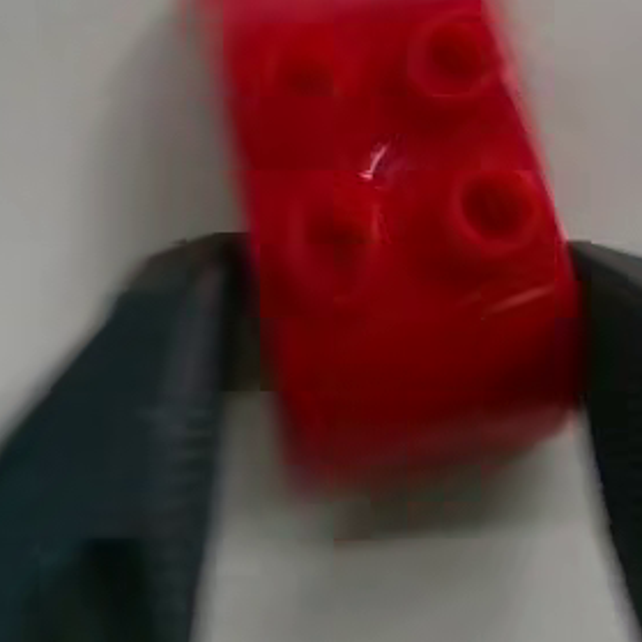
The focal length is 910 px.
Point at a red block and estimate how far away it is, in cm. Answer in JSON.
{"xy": [392, 210], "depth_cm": 8.9}
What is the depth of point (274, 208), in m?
0.090
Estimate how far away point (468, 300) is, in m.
0.088
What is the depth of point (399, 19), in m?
0.094
